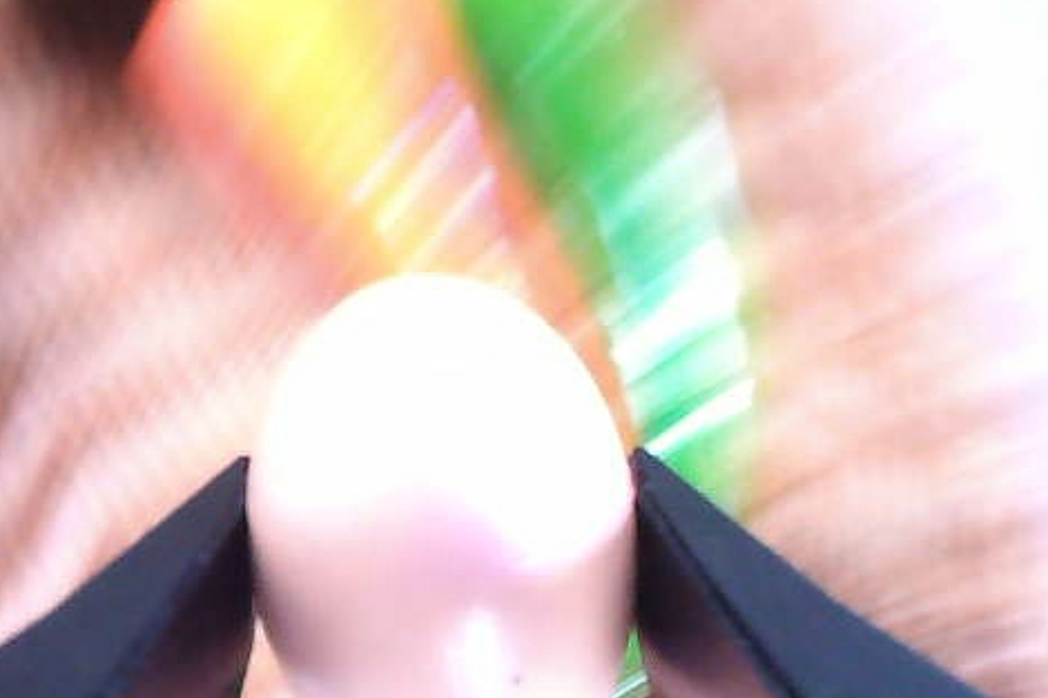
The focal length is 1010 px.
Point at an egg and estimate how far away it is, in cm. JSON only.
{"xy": [442, 491], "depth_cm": 8.6}
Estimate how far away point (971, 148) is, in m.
0.217
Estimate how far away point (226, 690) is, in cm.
8.7
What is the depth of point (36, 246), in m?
0.196
